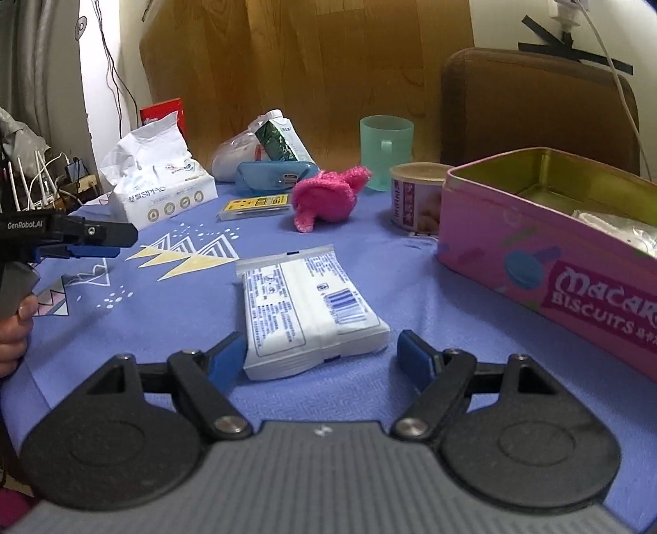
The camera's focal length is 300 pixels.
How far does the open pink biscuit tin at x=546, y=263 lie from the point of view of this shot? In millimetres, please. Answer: roughly 148 millimetres
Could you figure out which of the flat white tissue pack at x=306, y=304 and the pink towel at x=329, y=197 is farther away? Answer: the pink towel
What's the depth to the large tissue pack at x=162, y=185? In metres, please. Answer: roughly 0.376 metres
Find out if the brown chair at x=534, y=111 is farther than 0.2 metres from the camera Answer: yep
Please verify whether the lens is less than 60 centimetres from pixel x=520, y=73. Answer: yep
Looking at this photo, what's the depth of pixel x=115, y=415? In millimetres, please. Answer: roughly 50 millimetres
